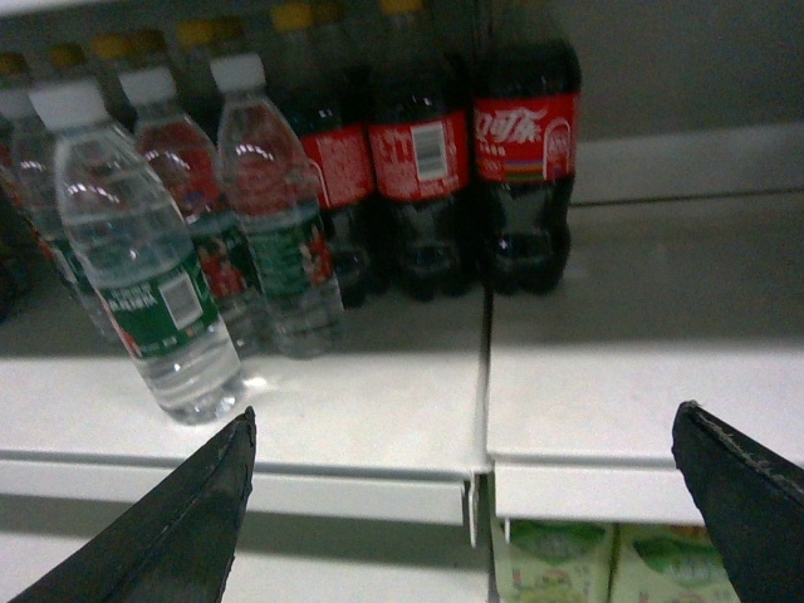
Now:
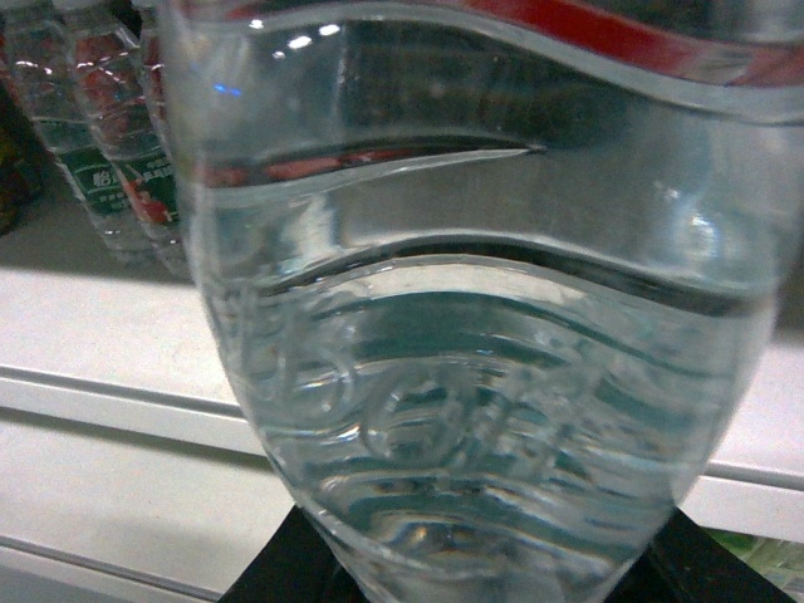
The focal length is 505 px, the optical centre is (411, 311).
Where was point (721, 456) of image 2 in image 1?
hidden
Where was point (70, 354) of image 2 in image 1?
[62, 429]
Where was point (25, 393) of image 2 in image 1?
[15, 473]
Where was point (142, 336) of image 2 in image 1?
[134, 404]
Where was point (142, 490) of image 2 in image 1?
hidden
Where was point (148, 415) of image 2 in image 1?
[142, 478]
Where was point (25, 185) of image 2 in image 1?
[15, 281]
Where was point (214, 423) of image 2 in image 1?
hidden
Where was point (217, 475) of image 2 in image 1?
hidden
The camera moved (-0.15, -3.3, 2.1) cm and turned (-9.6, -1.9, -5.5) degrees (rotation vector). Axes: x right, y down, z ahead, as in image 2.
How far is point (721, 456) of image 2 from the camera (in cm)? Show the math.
Same point in image 1: hidden, so can't triangulate
Estimated depth ~ 26.1 cm
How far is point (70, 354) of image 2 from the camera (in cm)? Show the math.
Same point in image 1: (62, 429)
Lens distortion: small
Corrected for the turn = (62, 429) rotated by (9.6, 1.9, 5.5) degrees = (87, 309)
Parallax in y = 309 - 354 = -45 px
Pixels from centre = 309 - 311 = -2 px
Depth = (focal length * move down - pixels from centre * move ahead) / parallax = (505 * (-3.3) - (-2) * 2.1) / (-45) = (-1666.5 - (-4.2)) / (-45) = -1662.3 / (-45) = 36.9 cm
